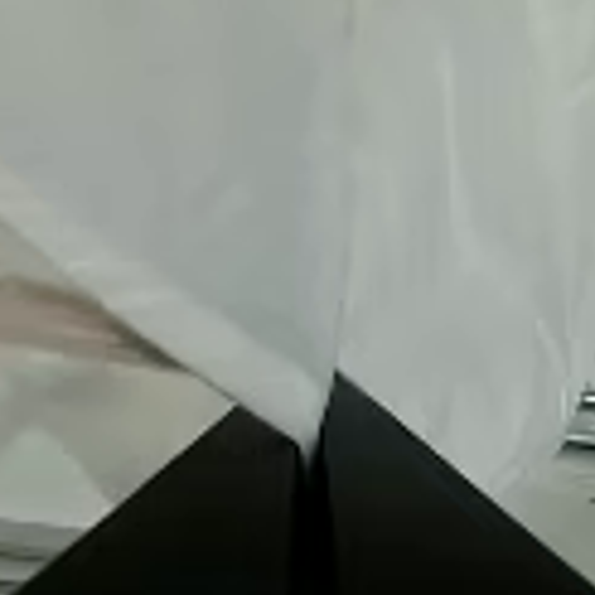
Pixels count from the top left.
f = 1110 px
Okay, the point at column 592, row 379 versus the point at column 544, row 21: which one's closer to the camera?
the point at column 544, row 21

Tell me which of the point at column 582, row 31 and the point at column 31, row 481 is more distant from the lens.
the point at column 31, row 481

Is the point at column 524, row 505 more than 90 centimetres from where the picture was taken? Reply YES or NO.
NO

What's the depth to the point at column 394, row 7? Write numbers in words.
thirty-five centimetres

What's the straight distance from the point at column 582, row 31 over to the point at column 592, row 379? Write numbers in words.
seventeen centimetres

